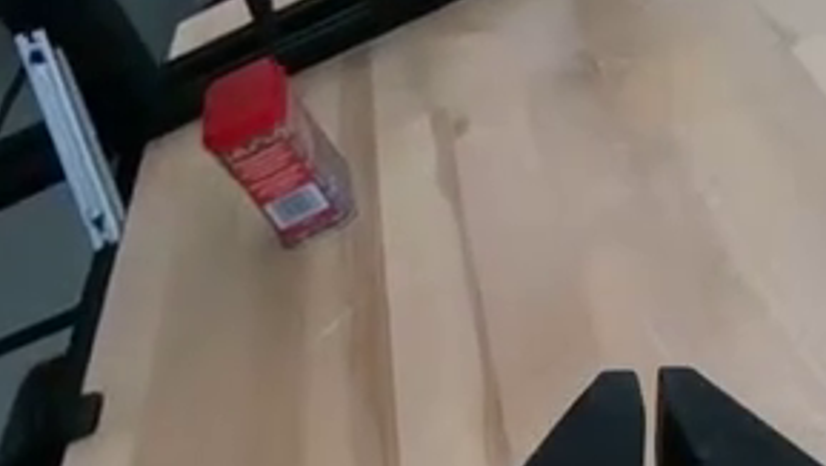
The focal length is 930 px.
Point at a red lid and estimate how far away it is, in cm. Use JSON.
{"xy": [247, 98], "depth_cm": 48.3}
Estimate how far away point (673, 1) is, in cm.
55.3
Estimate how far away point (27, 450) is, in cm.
47.5
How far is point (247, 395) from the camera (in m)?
0.45
